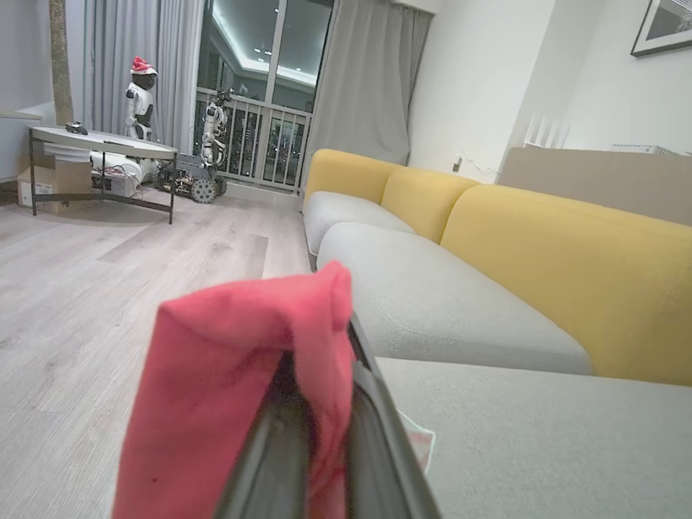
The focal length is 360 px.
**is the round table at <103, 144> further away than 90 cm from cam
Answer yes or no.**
yes

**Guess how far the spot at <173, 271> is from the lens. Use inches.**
about 65.2 in

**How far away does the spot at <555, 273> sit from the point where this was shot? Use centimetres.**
about 115.5 cm

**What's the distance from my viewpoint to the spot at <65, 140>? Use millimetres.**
about 1827 mm

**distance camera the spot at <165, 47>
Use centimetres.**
about 338.4 cm

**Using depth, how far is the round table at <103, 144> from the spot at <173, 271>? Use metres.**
about 0.871 m

